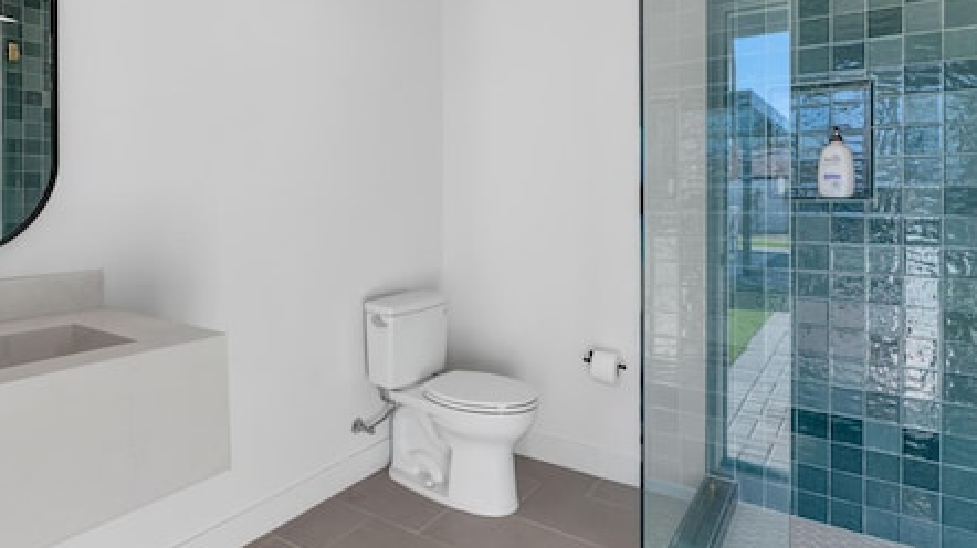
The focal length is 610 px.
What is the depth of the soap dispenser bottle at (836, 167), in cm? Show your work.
Edge pixels: (836, 127), (836, 199)
True span ~ 26.1 cm
Span in the image = 199 - 127 = 72 px
Distance from the camera = focal length * true span / span in the image = 610 * 26.1 / 72 = 221.1 cm
